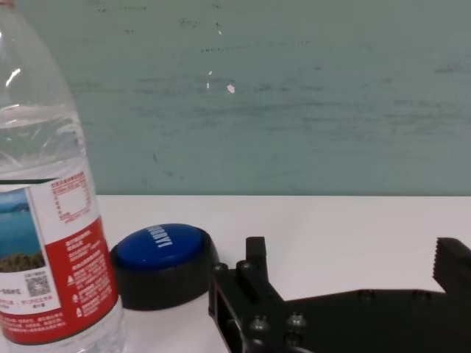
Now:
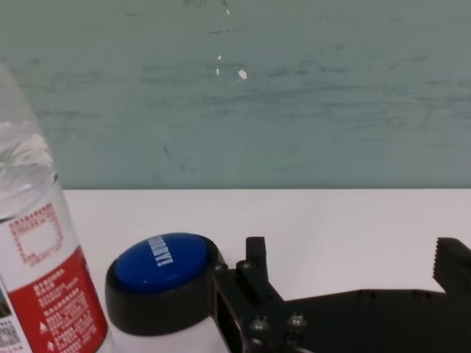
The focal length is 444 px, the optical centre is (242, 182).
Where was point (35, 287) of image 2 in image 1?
[67, 243]
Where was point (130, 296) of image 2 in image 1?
[133, 274]
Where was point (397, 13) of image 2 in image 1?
[368, 40]
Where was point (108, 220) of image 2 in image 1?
hidden
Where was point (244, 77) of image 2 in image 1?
[232, 91]
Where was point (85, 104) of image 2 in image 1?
[78, 112]
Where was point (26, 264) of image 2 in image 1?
[62, 221]
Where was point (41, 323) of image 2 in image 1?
[69, 276]
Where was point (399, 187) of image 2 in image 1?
[369, 195]
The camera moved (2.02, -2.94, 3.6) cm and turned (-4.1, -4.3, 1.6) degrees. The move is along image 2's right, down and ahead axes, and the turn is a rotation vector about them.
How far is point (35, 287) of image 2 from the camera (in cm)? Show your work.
Match in image 1: (67, 243)
Lens distortion: small
Corrected for the turn = (67, 243) rotated by (4.1, 4.3, -1.6) degrees = (107, 214)
Parallax in y = 214 − 287 = -73 px
Pixels from centre = 214 − 182 = 32 px
Depth = (focal length × move down − pixels from centre × move ahead) ÷ parallax = (444 × (-2.94) − 32 × 3.6) ÷ (-73) = (-1305.36 − 115.2) ÷ (-73) = -1420.56 ÷ (-73) = 19.5 cm
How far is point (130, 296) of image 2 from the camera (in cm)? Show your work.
Match in image 1: (133, 274)
Lens distortion: small
Corrected for the turn = (133, 274) rotated by (4.1, 4.3, -1.6) degrees = (171, 243)
Parallax in y = 243 − 296 = -53 px
Pixels from centre = 243 − 182 = 61 px
Depth = (focal length × move down − pixels from centre × move ahead) ÷ parallax = (444 × (-2.94) − 61 × 3.6) ÷ (-53) = (-1305.36 − 219.6) ÷ (-53) = -1524.96 ÷ (-53) = 28.8 cm
